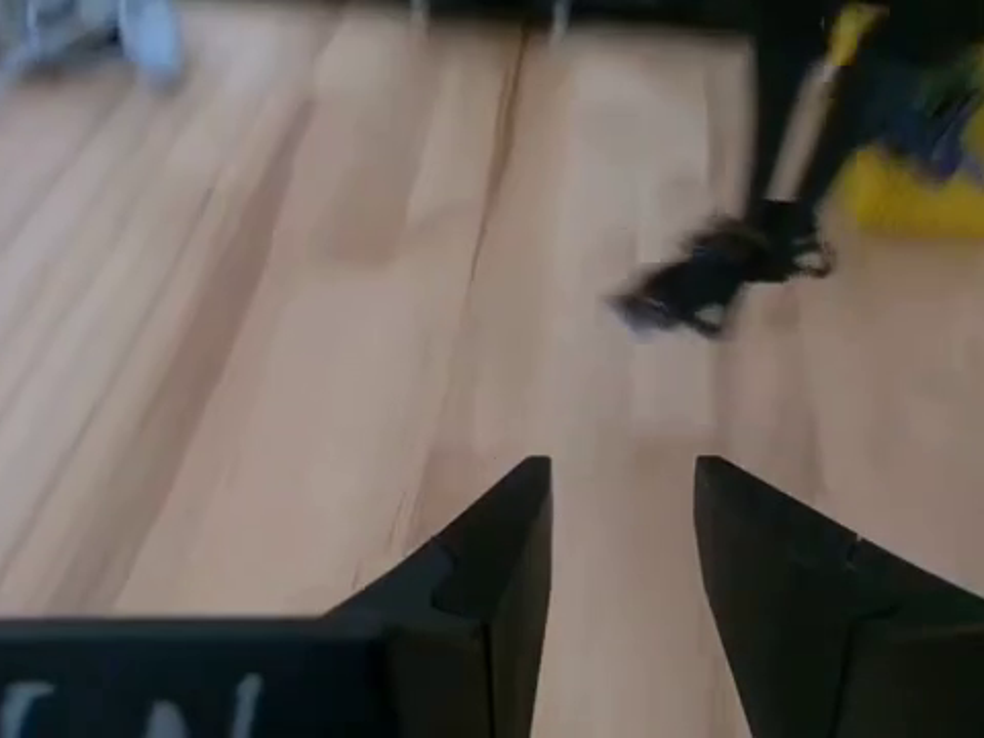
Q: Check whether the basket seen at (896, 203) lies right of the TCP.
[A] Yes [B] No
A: A
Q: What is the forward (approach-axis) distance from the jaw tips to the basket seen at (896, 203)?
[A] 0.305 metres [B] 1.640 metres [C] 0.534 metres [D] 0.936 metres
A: A
